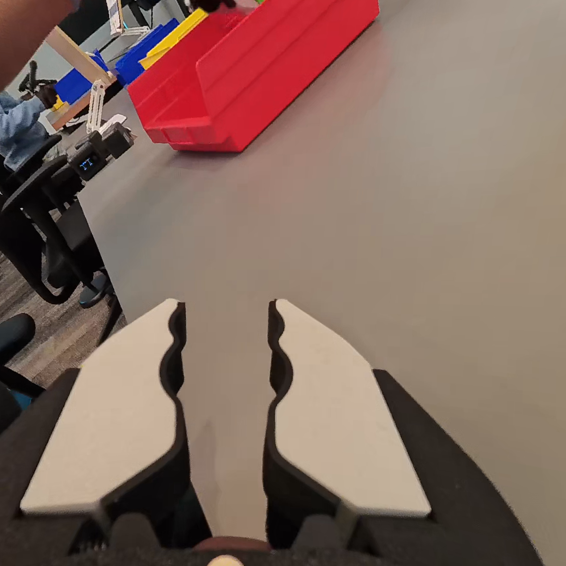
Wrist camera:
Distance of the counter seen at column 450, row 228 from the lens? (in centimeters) approx. 23.3 centimeters
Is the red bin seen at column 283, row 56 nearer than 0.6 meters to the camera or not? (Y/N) Y
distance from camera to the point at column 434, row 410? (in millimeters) approx. 161 millimeters
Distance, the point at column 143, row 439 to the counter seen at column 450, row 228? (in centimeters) approx. 21.5 centimeters
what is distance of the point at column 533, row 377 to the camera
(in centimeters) approx. 15.7 centimeters
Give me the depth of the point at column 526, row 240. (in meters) approx. 0.206 meters
